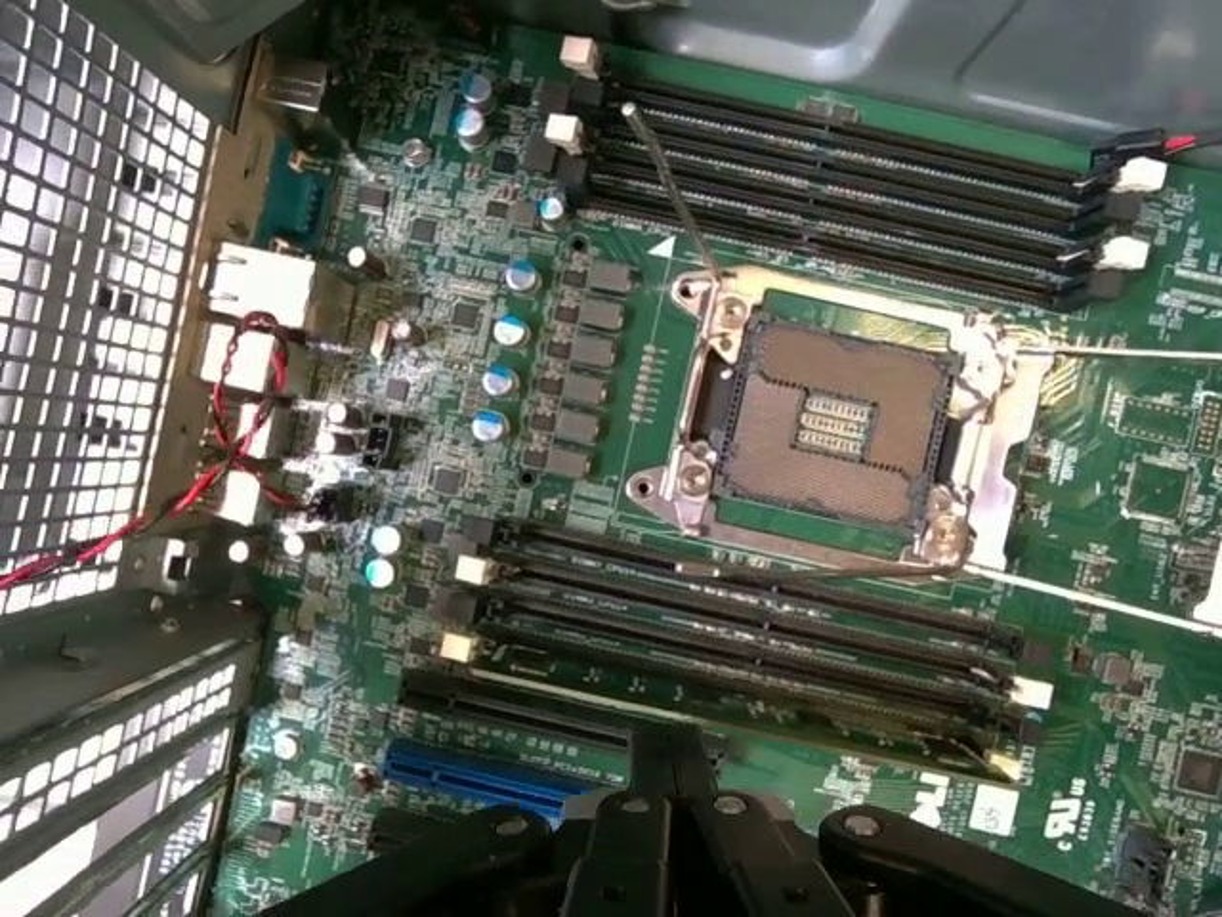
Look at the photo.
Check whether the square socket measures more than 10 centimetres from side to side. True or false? False.
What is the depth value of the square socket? 20.7 centimetres.
